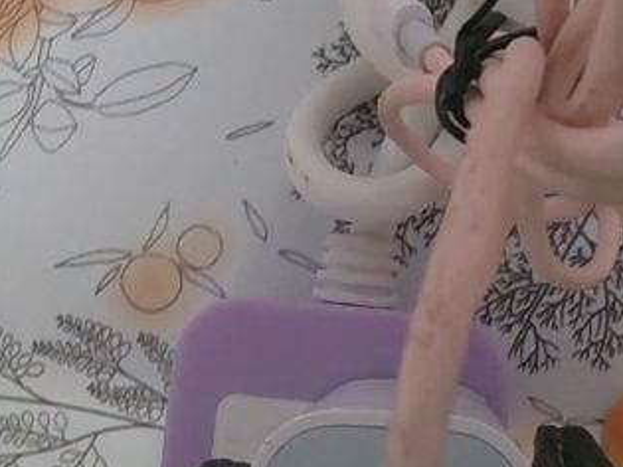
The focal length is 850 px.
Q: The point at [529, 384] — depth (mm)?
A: 148 mm.
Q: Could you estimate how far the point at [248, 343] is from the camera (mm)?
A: It's roughly 125 mm from the lens.
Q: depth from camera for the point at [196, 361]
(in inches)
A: It's roughly 5.0 in from the lens.
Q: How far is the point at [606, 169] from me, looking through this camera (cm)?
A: 7.3 cm, roughly.
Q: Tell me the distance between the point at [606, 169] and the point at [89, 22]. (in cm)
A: I get 12.0 cm.
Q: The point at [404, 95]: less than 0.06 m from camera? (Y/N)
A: N.
